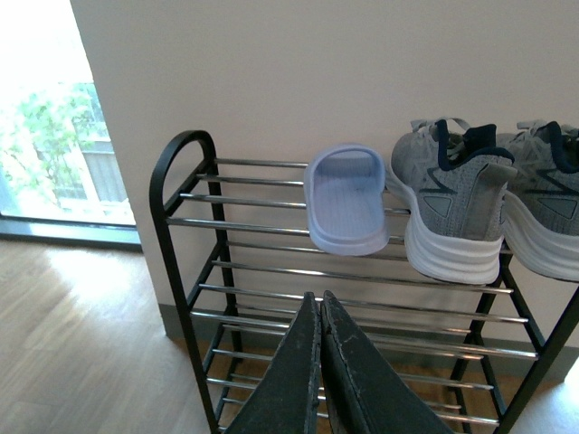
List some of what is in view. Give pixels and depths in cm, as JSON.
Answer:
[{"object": "light blue slide slipper", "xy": [346, 202], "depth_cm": 42.3}]

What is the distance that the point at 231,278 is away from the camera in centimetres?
73.1

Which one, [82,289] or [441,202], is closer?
[441,202]

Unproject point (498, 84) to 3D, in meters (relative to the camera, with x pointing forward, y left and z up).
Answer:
(0.485, -0.283, 0.186)

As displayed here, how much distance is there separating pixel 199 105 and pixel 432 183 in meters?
0.384

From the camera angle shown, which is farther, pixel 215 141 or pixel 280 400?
pixel 215 141

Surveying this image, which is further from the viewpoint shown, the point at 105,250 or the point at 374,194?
the point at 105,250

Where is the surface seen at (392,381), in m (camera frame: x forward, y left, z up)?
(0.067, -0.019, -0.030)

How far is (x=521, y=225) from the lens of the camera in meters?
0.346

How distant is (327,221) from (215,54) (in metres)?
0.310

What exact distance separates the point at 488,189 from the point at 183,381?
819 mm

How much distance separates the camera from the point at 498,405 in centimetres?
56.8

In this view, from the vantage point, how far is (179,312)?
0.531m

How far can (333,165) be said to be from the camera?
47.8 cm

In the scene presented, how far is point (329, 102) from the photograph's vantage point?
529mm

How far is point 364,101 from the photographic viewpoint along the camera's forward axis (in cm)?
52.2

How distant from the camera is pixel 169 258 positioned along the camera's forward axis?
0.475 metres

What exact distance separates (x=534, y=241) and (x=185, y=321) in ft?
1.499
